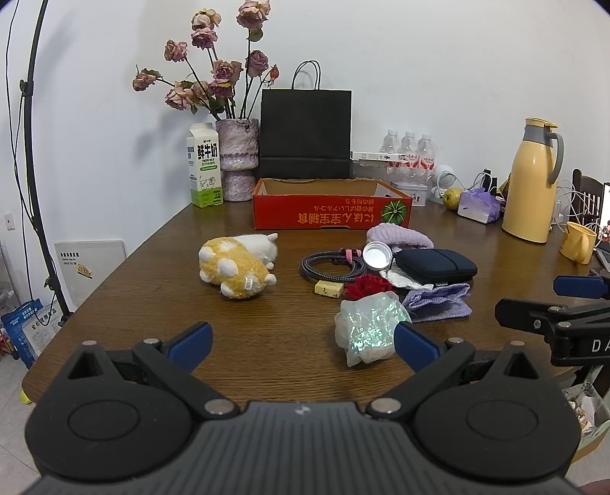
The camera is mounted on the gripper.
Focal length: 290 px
is the black paper bag @ (x=305, y=133) more distant from the lens than the yellow-and-white plush @ (x=238, y=267)
(yes/no)
Yes.
Is pixel (x=86, y=144) nearer the camera than the open red cardboard box @ (x=332, y=217) is? (yes/no)
No.
what is distance of pixel (x=516, y=372) to the camera
Answer in a sentence.
Pixel (x=516, y=372) has a depth from the camera of 7.1 centimeters.
Looking at this photo, is the lilac headband @ (x=398, y=236) farther from the camera than the iridescent bag @ (x=366, y=328)? (yes/no)
Yes.
How far does the dark zip case @ (x=435, y=265) lie from the point of view of this shot? Answer in a sentence.
The dark zip case @ (x=435, y=265) is at a depth of 34.3 centimeters.
camera to the yellow thermos @ (x=532, y=183) distance pls
Answer in a sentence.
Seen from the camera, the yellow thermos @ (x=532, y=183) lies at a depth of 50.9 centimeters.
So how far away from us is the milk carton @ (x=205, y=171) in this picture? Answer in a sentence.
The photo places the milk carton @ (x=205, y=171) at a depth of 71.8 centimeters.
For pixel (x=297, y=42) and pixel (x=477, y=298), which is farther from the camera? Answer in a sentence.
Comparing pixel (x=297, y=42) with pixel (x=477, y=298), the object at greater depth is pixel (x=297, y=42).
